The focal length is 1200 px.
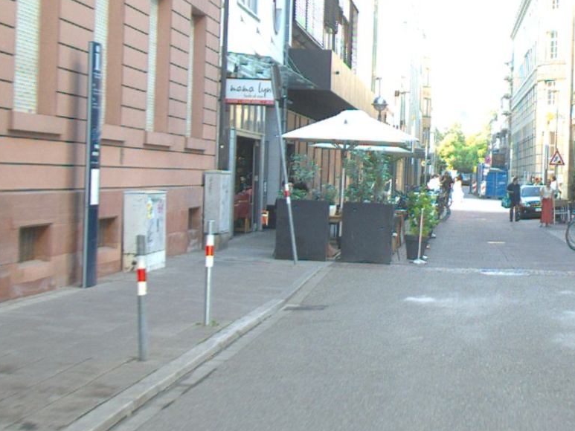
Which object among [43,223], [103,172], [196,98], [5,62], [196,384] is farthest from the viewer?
[196,98]

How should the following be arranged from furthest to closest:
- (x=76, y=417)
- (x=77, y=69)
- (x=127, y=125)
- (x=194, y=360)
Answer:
(x=127, y=125) > (x=77, y=69) > (x=194, y=360) > (x=76, y=417)

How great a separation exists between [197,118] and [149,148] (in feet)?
13.4

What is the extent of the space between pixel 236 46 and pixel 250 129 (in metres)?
2.70

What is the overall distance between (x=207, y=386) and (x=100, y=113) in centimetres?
627

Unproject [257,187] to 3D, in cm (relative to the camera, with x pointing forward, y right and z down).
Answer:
(2900, -72, -63)

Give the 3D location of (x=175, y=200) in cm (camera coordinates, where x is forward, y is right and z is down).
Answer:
(1985, -180, -24)

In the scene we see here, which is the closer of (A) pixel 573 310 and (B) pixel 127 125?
(A) pixel 573 310

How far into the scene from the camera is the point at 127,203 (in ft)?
55.8

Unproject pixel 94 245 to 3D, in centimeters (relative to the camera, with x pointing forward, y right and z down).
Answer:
(1480, -229, 34)

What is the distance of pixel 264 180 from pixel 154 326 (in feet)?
57.5

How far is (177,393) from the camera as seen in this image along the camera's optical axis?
8928mm

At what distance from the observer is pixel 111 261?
54.0 feet

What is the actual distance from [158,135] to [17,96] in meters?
5.62

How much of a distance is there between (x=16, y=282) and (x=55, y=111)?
2.22m

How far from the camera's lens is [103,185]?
16.0 m

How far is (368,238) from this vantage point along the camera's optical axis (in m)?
20.7

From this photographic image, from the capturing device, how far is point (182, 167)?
20.5 m

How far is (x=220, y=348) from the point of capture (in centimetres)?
1095

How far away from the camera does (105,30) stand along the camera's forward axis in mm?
16646

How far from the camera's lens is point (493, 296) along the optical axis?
619 inches

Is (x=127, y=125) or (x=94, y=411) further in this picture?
(x=127, y=125)

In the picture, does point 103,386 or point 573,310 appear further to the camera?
point 573,310
